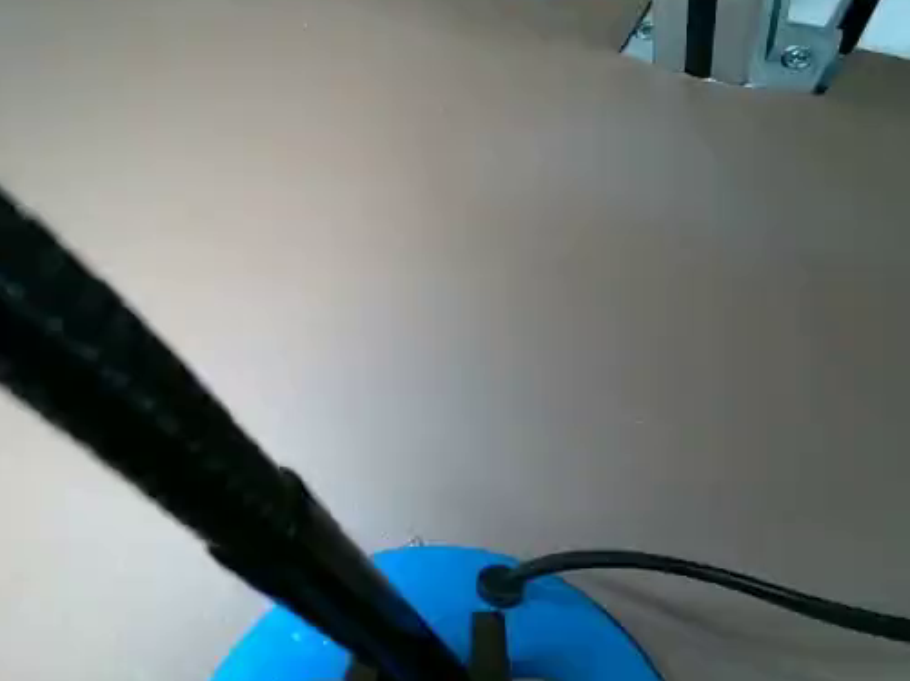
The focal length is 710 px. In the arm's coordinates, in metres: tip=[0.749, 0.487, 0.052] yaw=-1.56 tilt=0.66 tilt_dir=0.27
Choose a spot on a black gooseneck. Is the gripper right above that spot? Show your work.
Black gooseneck: at (304, 551)
Where the gripper would land: (439, 643)
Error right in the image ≈ 0.010 m (measured parallel to the ground, though from here the point appears left of the landing spot)
Error up in the image ≈ -0.008 m (measured parallel to the ground, though from here the point appears above the landing spot)
Image right, in the arm's axes = (cos(yaw), sin(yaw)) = (cos(-1.56), sin(-1.56)) = (0.011, -1.000)
Image up, in the arm's axes = (-sin(yaw), cos(yaw)) = (1.000, 0.011)
Move = error right × image right + error up × image up = 0.010 × (0.011, -1.000) + (-0.008) × (1.000, 0.011) = (-0.008, -0.010) m
New position = tip + move = (0.749, 0.487) + (-0.008, -0.010) = (0.741, 0.477) m
Distance to move = √((-0.008)² + (-0.010)²) = 0.013 m
Lined up (within 0.02 m)? 0.013 < 0.02, so yes
